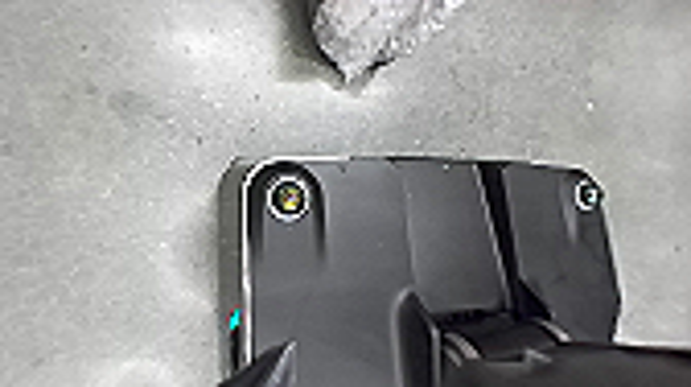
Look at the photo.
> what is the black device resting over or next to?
the black device is over a speckled grey surface, next to a rough grey lump.
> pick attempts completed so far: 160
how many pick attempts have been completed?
160 pick attempts
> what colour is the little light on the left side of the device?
bright cyan
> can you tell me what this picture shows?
a black device with two round lens-like parts in its corners is seen against a speckled grey surface, with a rough grey object near the top edge.
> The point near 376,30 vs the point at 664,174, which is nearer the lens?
point near 376,30
